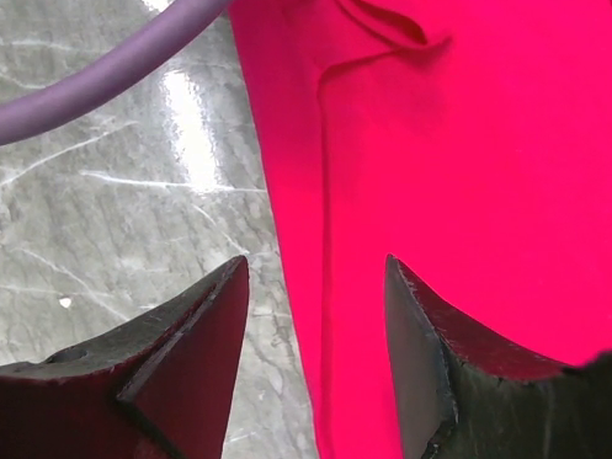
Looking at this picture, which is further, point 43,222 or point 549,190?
point 43,222

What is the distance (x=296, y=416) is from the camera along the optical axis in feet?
0.972

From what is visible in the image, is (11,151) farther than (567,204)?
Yes

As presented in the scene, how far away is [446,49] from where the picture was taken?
0.924 ft

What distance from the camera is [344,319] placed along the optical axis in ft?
0.956

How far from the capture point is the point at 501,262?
0.918 feet

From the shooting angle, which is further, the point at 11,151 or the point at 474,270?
the point at 11,151

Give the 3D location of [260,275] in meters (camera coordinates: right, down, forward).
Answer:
(-0.027, 0.028, 0.299)

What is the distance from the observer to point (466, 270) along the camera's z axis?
28.2 centimetres

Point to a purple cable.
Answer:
(113, 79)

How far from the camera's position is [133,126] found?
30.8 centimetres

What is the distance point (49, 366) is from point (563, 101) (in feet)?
0.954

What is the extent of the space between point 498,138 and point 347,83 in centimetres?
9.5

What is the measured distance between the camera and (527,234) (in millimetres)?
277

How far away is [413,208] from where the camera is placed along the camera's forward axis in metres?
0.285

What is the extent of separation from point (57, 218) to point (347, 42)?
0.213 meters

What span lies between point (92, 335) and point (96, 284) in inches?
1.24

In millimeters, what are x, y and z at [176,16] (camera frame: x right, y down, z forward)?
(-24, -40, 91)
